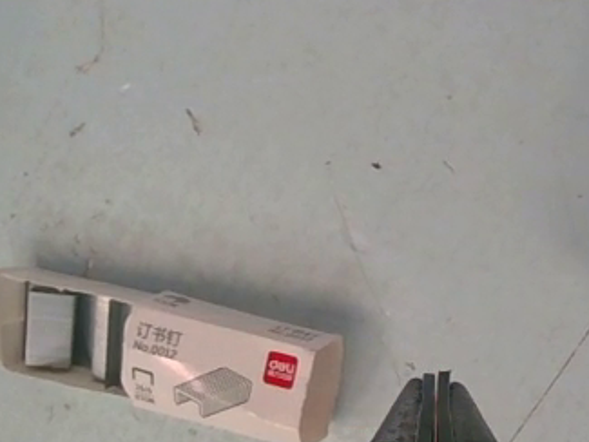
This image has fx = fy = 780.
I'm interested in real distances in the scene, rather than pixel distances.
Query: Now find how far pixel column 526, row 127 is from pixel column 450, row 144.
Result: 2.0 centimetres
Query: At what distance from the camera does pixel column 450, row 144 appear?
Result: 19.7 centimetres
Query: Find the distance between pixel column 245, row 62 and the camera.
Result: 21.8 centimetres
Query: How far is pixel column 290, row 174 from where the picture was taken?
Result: 21.5 centimetres
